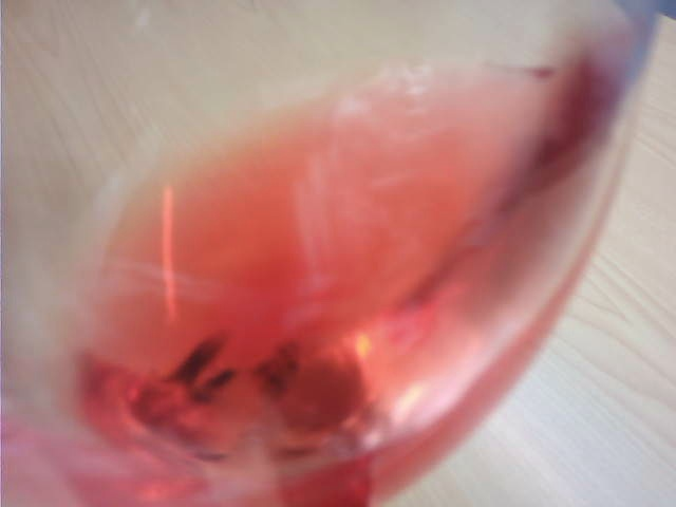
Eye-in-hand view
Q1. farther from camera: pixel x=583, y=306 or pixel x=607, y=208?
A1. That's pixel x=607, y=208.

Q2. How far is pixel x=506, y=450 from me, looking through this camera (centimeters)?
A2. Estimated at 23.2 centimetres.

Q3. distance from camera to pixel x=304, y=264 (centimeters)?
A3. Roughly 29.6 centimetres.

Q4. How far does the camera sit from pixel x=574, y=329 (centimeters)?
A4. It's about 27.8 centimetres away.

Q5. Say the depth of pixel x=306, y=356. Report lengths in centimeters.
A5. Looks like 25.6 centimetres.

